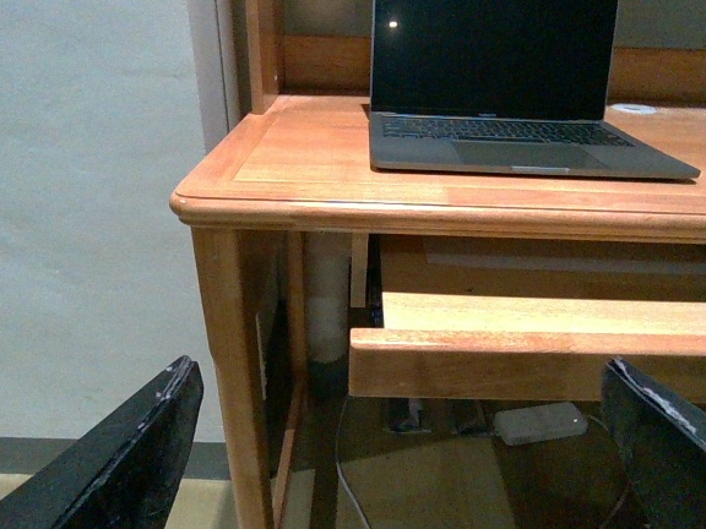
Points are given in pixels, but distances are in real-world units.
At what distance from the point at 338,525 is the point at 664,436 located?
940mm

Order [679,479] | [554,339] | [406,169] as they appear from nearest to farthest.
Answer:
[679,479], [554,339], [406,169]

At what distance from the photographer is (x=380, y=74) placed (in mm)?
623

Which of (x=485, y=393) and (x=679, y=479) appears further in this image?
(x=485, y=393)

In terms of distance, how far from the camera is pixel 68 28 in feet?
1.917

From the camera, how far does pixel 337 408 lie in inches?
45.34

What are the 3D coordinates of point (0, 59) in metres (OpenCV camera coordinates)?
(-0.427, -0.249, 0.600)

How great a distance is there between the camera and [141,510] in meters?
0.078

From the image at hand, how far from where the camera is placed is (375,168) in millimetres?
456

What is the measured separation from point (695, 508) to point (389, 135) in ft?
1.615

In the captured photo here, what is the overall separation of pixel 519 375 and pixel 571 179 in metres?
0.210

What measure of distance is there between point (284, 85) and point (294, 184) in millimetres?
487

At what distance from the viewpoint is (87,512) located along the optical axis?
65 mm

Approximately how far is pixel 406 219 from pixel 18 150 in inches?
22.42

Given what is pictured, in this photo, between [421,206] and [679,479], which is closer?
[679,479]

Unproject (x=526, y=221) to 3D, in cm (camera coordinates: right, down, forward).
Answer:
(13.4, -3.3, 37.6)

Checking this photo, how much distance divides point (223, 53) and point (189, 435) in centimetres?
66.7

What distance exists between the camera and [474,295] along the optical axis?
41.3 cm

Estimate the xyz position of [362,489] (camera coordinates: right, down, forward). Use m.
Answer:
(0.019, 0.452, 0.970)

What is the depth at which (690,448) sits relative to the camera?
0.075 metres

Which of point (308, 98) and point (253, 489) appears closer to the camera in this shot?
point (253, 489)

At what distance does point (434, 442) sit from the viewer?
107.2 cm

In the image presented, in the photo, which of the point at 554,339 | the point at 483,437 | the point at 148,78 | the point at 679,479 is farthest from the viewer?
the point at 483,437
